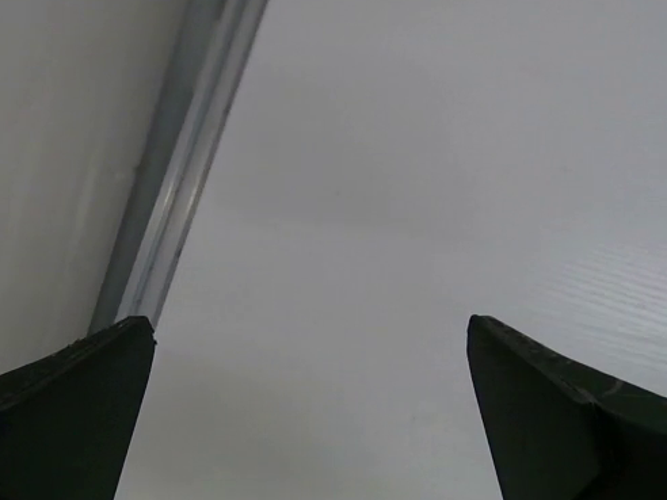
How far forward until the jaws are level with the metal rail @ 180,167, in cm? 26.7 cm
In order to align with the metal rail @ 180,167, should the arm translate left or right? left
